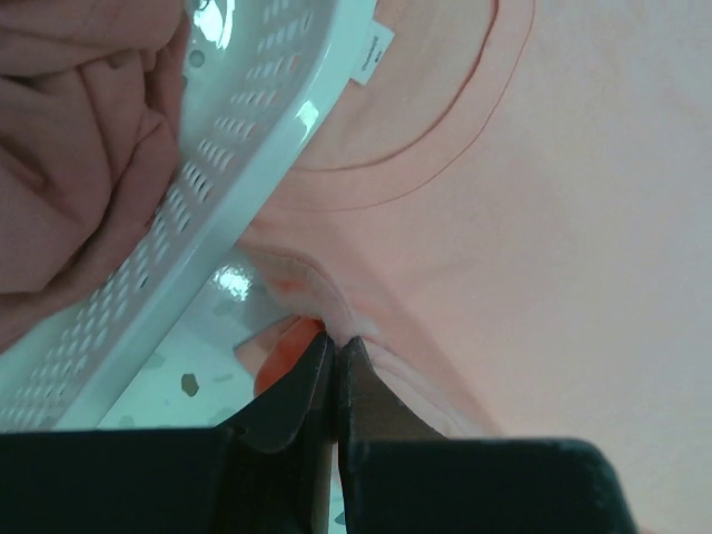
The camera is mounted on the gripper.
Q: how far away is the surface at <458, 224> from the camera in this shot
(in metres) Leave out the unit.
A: 0.235
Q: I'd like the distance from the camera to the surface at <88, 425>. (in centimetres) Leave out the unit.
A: 12.9
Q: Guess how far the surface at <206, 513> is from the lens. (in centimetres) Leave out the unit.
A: 3.2
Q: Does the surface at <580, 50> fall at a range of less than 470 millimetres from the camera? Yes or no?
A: Yes.
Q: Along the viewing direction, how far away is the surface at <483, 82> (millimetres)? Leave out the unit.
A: 213
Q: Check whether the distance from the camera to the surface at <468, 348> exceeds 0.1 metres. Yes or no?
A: Yes.
